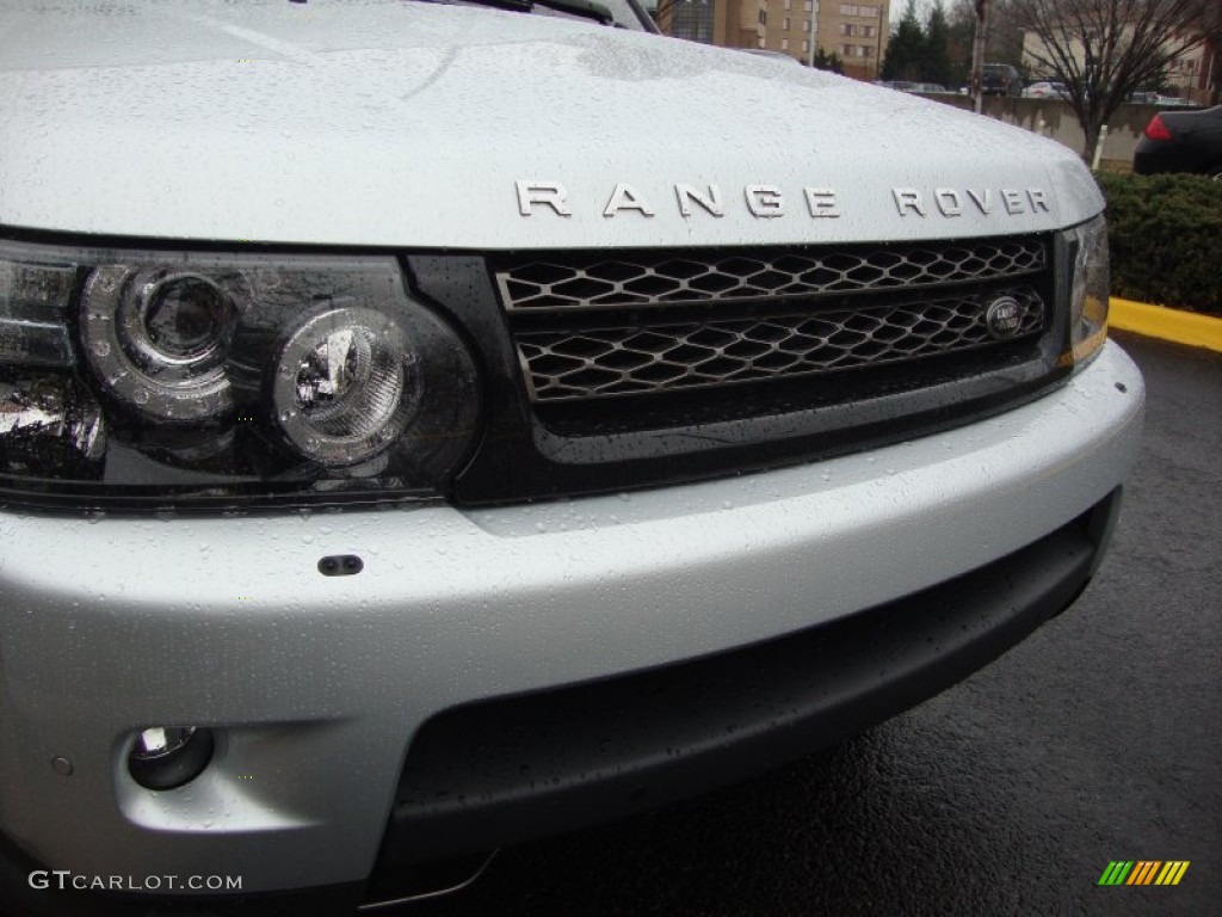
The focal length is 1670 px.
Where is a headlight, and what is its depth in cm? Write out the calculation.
Pixel: (1087, 289)
Edge pixels: (1084, 362), (1091, 220)
Size in pixels = sqrt((1091 - 1084)^2 + (362 - 220)^2) = 142 px
Physical size: about 19.8 cm
Distance = focal length * physical size / size in pixels = 1670 * 19.8 / 142 = 232.9 cm
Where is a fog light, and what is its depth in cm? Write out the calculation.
Pixel: (168, 756)
Edge pixels: (128, 769), (213, 743)
Size in pixels = sqrt((213 - 128)^2 + (769 - 743)^2) = 89 px
Physical size: about 8.7 cm
Distance = focal length * physical size / size in pixels = 1670 * 8.7 / 89 = 163.2 cm
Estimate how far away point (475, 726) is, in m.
1.727
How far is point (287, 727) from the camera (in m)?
1.601
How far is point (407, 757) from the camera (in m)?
1.645
